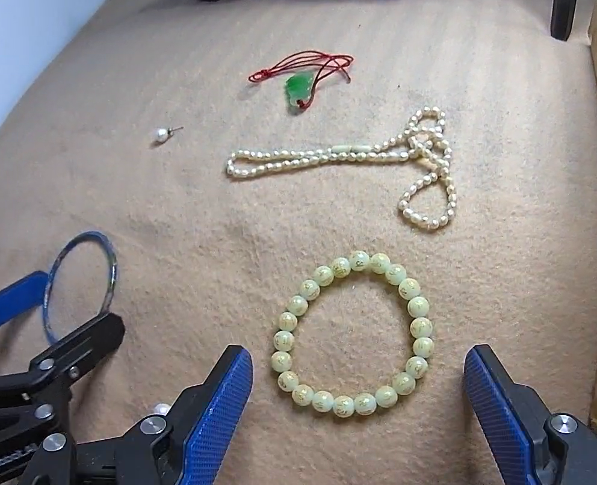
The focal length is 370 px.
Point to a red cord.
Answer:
(313, 87)

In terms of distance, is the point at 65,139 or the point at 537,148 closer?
the point at 537,148

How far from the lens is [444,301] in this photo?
12.6 centimetres

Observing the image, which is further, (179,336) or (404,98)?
(404,98)

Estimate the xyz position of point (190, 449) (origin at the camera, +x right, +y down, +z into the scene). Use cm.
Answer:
(-2.6, 4.5, 7.1)

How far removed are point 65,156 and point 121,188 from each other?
101mm

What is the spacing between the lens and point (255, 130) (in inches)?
7.66

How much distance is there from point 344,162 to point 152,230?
10.3 cm

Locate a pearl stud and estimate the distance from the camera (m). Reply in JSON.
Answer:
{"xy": [162, 137], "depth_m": 0.217}

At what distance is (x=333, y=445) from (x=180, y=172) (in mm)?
156

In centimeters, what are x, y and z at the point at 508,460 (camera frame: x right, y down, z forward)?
(4.7, 5.2, 6.5)

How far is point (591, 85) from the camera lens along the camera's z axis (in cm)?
15.1

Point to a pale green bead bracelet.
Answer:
(352,335)

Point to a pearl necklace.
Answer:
(364, 156)

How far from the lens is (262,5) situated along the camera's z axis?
27.5cm

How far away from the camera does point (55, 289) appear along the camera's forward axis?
191 mm

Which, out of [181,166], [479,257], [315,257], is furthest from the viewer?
[181,166]

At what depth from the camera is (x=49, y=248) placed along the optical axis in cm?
20.9

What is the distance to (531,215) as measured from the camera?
12.9cm

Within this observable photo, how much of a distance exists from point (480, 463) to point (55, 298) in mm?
231

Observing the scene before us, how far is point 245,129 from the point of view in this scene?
0.197 meters
